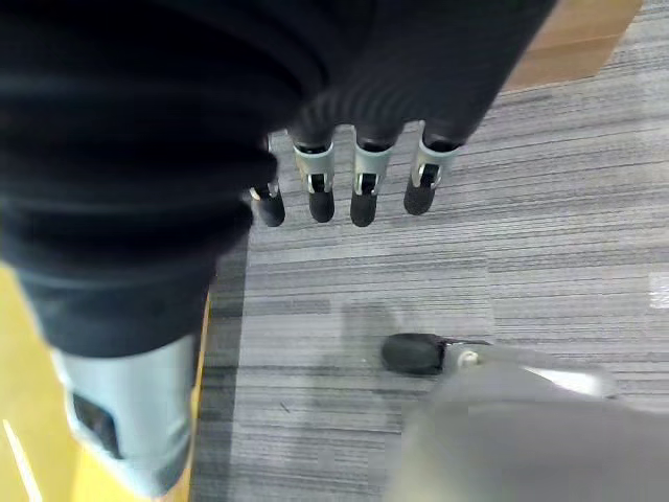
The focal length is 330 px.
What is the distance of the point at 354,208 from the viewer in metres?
0.183

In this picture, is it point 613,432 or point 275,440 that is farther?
point 275,440

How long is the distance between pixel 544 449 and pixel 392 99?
0.681 feet

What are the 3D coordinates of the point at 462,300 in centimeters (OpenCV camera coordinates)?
(23.1, 5.4, 52.8)

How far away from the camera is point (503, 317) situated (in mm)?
508

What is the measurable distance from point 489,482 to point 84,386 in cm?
20.0

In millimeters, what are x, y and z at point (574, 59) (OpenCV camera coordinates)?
(420, -341, 535)

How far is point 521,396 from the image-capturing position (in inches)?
9.33

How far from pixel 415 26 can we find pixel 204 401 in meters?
0.679

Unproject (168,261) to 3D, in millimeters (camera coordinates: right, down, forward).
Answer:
(-27, -1, 60)

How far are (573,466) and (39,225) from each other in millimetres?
237

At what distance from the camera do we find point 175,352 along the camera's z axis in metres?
0.084

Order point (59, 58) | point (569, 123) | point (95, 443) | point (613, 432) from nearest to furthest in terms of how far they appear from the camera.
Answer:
point (59, 58) → point (95, 443) → point (613, 432) → point (569, 123)

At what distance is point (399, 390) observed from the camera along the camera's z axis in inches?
20.91

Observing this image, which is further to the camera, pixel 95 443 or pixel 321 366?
pixel 321 366

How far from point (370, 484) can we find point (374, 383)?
0.507 ft

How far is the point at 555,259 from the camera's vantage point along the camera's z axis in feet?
1.651

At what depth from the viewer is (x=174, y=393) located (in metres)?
0.100

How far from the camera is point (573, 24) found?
1.627 feet

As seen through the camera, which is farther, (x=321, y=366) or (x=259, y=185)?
(x=321, y=366)

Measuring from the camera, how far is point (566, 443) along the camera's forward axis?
183 millimetres

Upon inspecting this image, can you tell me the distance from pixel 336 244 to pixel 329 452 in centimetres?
35.4

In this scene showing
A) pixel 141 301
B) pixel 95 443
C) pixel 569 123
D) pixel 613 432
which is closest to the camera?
pixel 141 301
